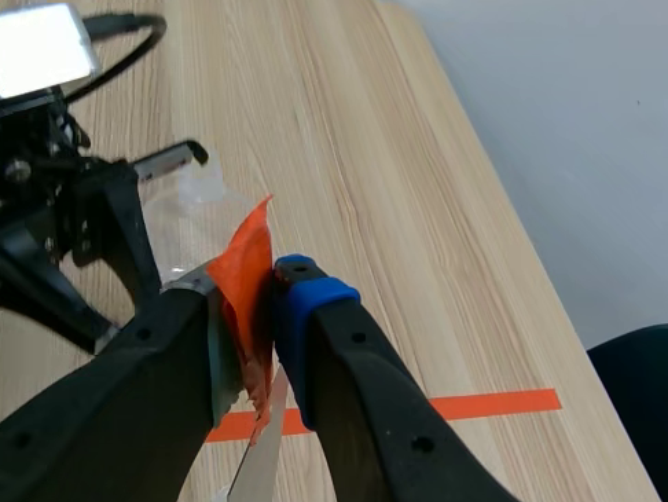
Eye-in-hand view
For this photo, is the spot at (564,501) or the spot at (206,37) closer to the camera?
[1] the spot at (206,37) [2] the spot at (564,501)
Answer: [2] the spot at (564,501)
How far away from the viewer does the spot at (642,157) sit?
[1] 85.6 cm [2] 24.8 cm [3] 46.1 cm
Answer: [1] 85.6 cm
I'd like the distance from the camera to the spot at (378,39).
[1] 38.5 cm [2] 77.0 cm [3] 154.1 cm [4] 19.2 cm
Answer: [2] 77.0 cm
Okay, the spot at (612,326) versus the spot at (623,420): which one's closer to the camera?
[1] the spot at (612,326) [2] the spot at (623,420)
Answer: [2] the spot at (623,420)
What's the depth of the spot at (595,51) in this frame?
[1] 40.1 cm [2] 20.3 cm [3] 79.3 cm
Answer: [3] 79.3 cm
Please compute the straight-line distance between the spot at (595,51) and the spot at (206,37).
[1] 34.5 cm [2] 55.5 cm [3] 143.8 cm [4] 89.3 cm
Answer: [2] 55.5 cm
